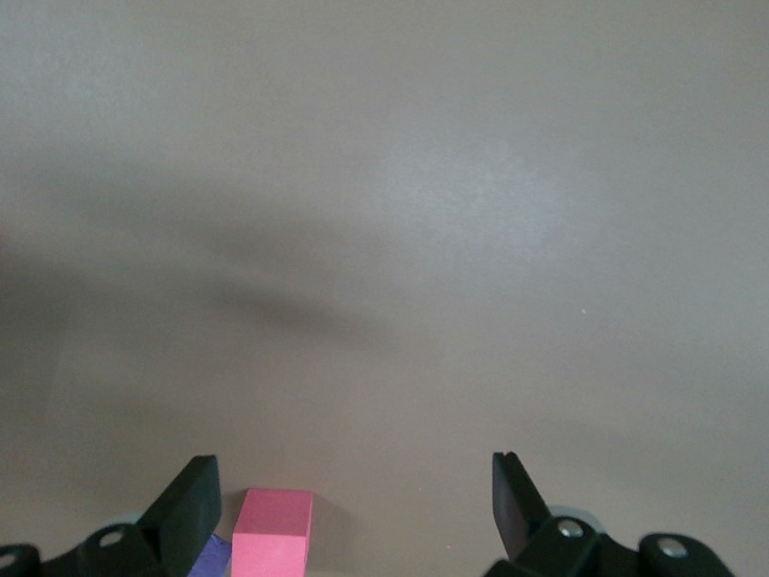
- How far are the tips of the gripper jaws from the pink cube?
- I estimate 26.3 cm.
